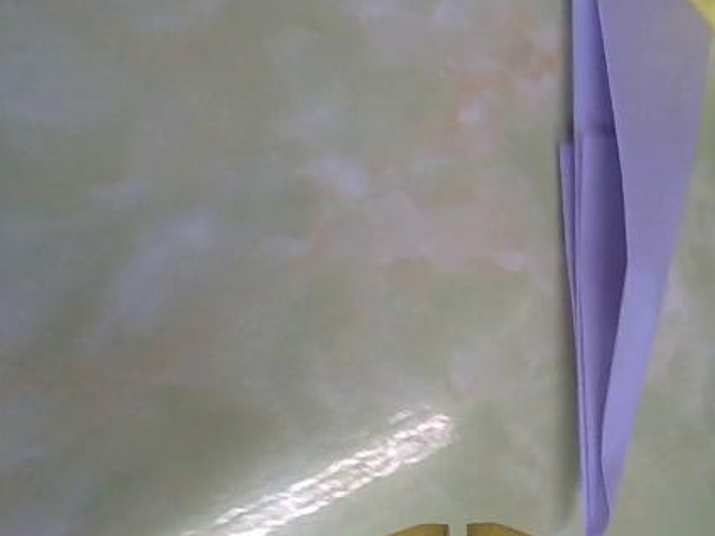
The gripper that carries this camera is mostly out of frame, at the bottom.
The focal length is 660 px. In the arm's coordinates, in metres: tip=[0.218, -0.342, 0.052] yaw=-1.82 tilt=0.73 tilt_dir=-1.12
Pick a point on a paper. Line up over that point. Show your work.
Paper: pixel (639, 34)
Where the gripper would land: (340, 449)
Gap right in the picture ≈ 0.077 m
Gap up in the picture ≈ 0.093 m
Picture right, in the arm's axes = (cos(yaw), sin(yaw)) = (cos(-1.82), sin(-1.82)) = (-0.247, -0.969)
Picture up, in the arm's axes = (-sin(yaw), cos(yaw)) = (0.969, -0.247)
Move = gap right × picture right + gap up × picture up = 0.077 × (-0.247, -0.969) + 0.093 × (0.969, -0.247) = (0.071, -0.098) m
Target = tip + move = (0.218, -0.342) + (0.071, -0.098) = (0.289, -0.440) m
Distance to move = √(0.071² + (-0.098)²) = 0.121 m
Lined up to begin with (within 0.02 m)? 0.121 ≥ 0.02, so no
